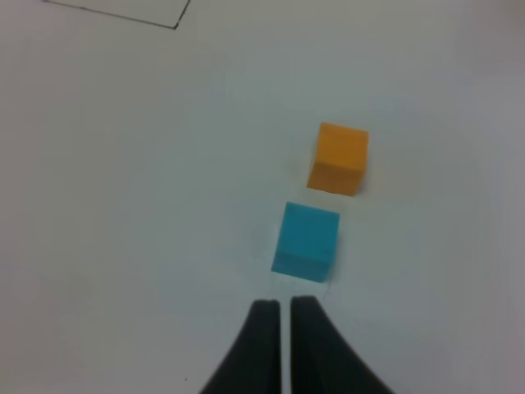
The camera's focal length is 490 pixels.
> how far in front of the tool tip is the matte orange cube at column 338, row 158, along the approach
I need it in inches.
10.6
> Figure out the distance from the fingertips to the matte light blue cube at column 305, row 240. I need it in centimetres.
22.9
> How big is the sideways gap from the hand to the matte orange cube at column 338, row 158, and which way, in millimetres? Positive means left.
-57
